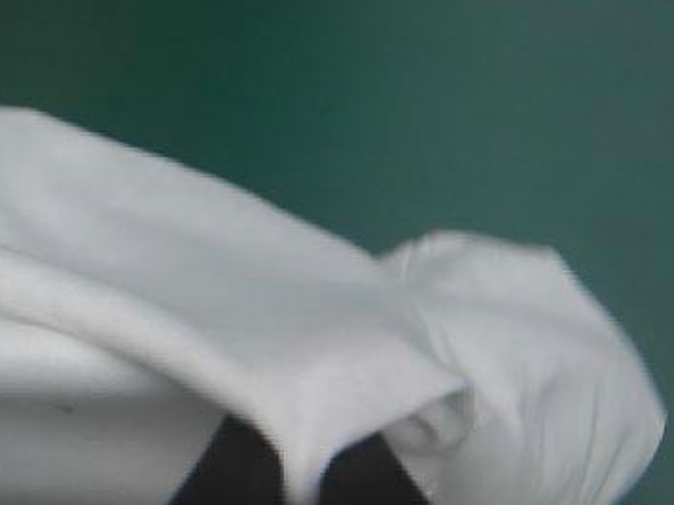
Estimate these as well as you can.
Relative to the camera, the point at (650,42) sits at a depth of 408 mm.
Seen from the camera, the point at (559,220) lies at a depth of 398 mm.
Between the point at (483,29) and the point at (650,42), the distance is 71 mm.
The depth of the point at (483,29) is 422 mm.
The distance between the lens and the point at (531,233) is 399 mm.
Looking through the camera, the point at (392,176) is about 414 mm away.
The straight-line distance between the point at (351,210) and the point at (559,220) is 88 mm.
